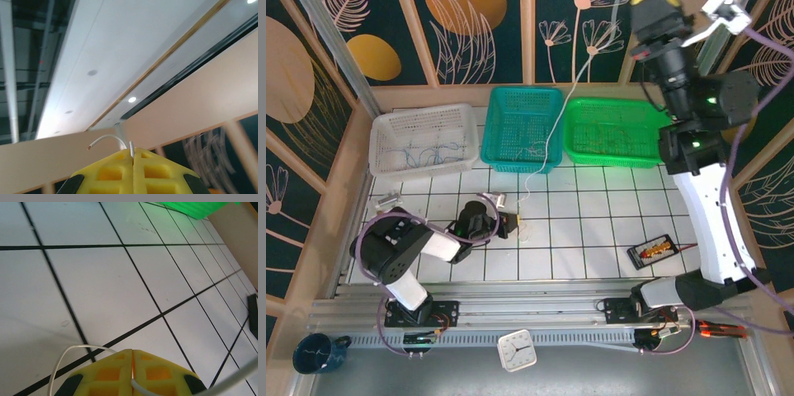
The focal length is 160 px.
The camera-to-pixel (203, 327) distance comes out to 23 cm.
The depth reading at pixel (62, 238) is 15 cm.
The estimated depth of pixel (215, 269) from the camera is 37 cm.
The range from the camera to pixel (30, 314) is 11 cm.
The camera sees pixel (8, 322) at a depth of 10 cm.
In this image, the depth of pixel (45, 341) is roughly 11 cm.
